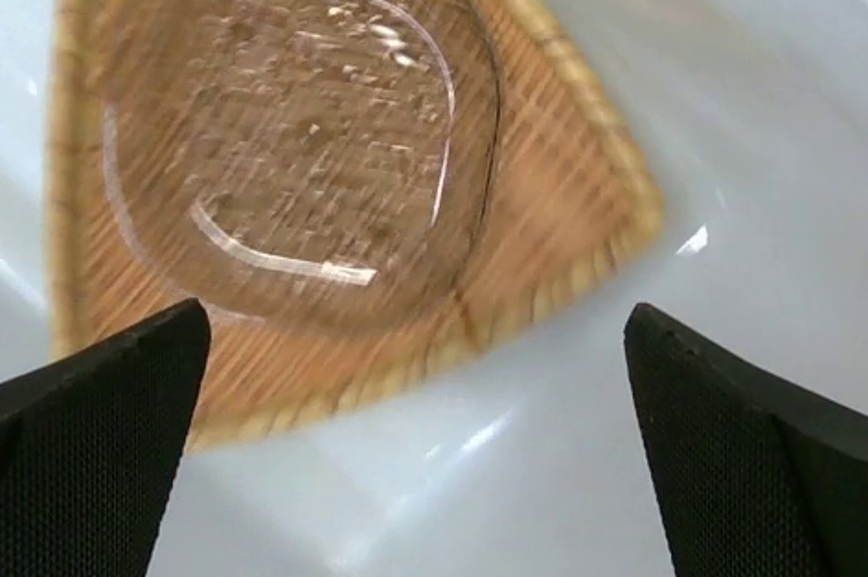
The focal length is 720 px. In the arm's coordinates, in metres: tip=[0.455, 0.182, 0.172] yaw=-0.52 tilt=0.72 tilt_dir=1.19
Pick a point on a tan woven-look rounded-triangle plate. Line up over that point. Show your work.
Tan woven-look rounded-triangle plate: pixel (571, 210)
Spot straight below the gripper: (470, 228)
Offset right in the picture: about 0.035 m
Offset up in the picture: about 0.009 m
Picture right, in the arm's axes = (cos(yaw), sin(yaw)) = (cos(-0.52), sin(-0.52)) = (0.868, -0.497)
Picture up, in the arm's axes = (-sin(yaw), cos(yaw)) = (0.497, 0.868)
Move = offset right * picture right + offset up * picture up = 0.035 * (0.868, -0.497) + 0.009 * (0.497, 0.868) = (0.035, -0.010) m
New position = tip + move = (0.455, 0.182) + (0.035, -0.010) = (0.490, 0.172) m
Distance to move = sqrt(0.035^2 + (-0.010)^2) = 0.036 m
Lined up to begin with (within 0.02 m)? 0.036 >= 0.02, so no
